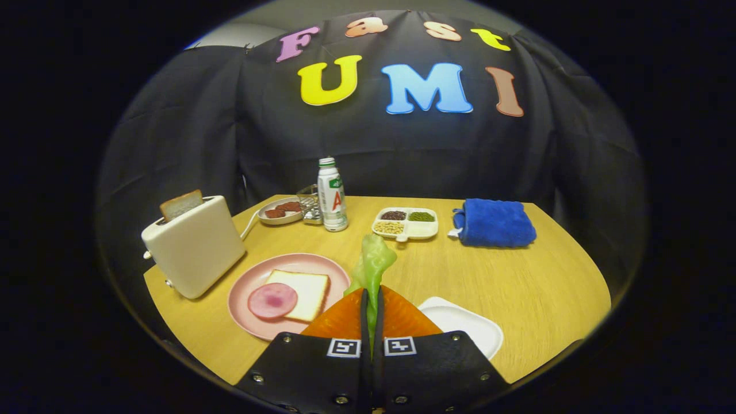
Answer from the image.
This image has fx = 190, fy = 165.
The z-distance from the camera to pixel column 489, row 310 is 20 cm.
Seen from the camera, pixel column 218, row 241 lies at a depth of 28 cm.
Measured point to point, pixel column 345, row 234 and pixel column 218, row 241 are 31 cm apart.
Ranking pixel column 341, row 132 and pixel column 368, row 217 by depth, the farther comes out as pixel column 341, row 132.
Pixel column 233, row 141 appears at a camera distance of 77 cm.
